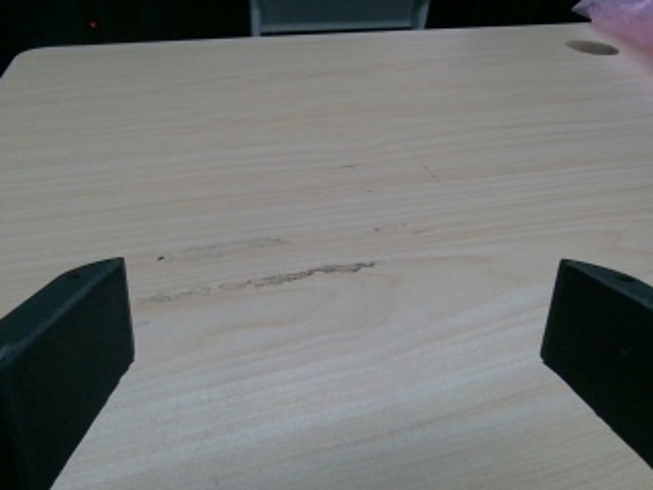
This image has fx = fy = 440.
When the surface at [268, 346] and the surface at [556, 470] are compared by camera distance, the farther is the surface at [268, 346].
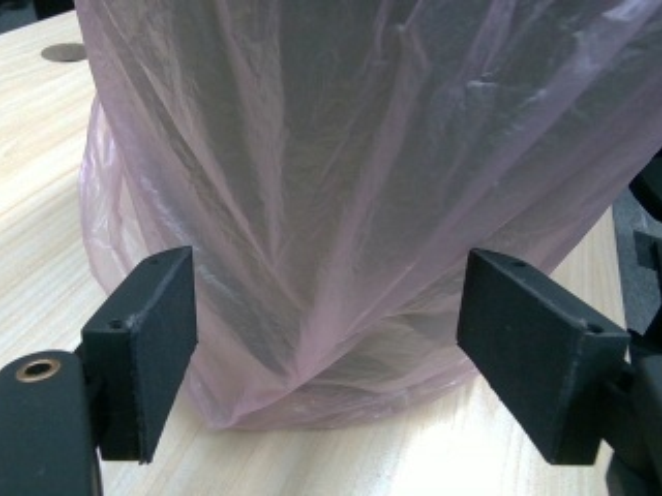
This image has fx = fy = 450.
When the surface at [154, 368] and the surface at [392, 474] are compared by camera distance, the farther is the surface at [392, 474].
